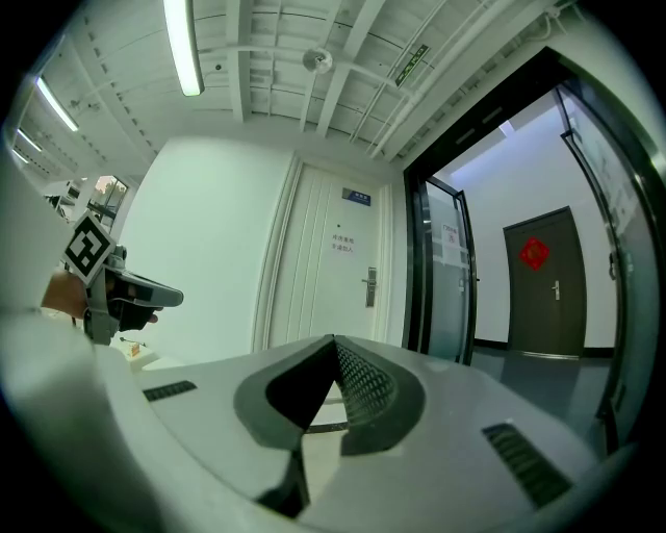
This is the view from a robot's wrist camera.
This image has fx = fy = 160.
**Which is closer to where the photo was taken from, the spot at x=322, y=135 or the spot at x=466, y=194?**
the spot at x=322, y=135

**camera to the lock @ x=369, y=287 distance pls**
1.29 metres

**Who's closer to the camera, the spot at x=399, y=285 or the spot at x=256, y=224?**
the spot at x=256, y=224

**what depth is the spot at x=461, y=358 at**
1.24 metres

**Camera-to-spot at x=265, y=341 range?**
0.98 metres

